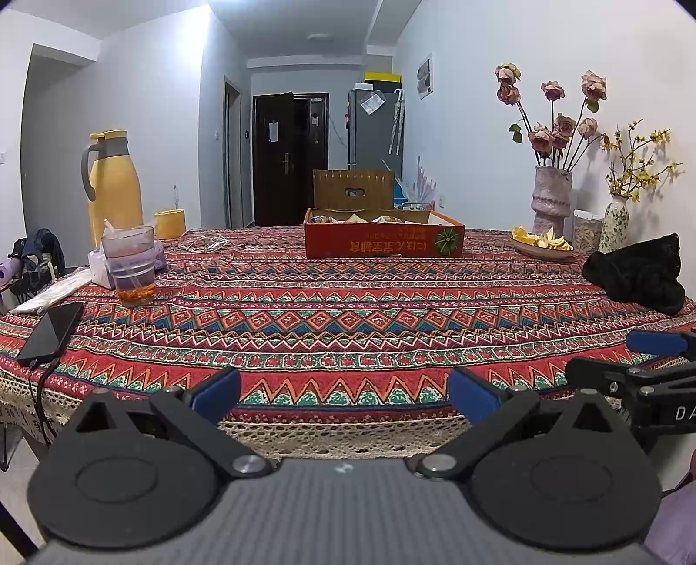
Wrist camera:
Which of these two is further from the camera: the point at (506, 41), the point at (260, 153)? The point at (260, 153) is further.
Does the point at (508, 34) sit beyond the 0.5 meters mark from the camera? yes
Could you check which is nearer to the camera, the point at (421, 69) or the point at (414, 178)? The point at (421, 69), I think.
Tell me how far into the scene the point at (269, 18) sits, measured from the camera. The depth is 2.62 meters.
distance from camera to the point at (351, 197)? About 1.51 meters.
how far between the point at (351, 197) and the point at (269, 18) It comes to 2.96 meters.
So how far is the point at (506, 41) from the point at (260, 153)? 4.09 meters or so.
